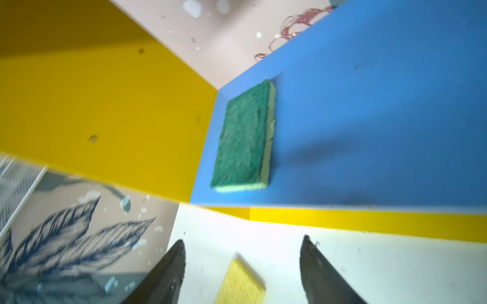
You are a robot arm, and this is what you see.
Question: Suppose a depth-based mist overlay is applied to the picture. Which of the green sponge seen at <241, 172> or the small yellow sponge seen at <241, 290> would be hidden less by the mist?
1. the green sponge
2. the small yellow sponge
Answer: 1

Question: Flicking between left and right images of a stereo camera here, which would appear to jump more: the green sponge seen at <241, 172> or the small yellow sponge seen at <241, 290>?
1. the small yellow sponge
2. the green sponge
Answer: 2

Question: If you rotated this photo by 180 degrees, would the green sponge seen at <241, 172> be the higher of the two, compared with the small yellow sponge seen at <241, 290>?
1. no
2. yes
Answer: 1

